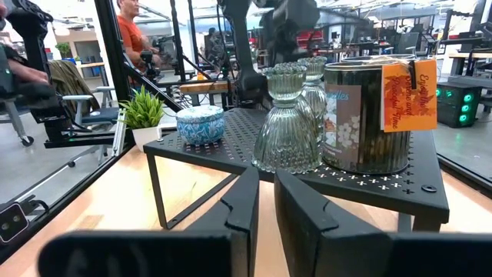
depth of the orange tag	181 millimeters
the orange tag grip opening	38 millimeters
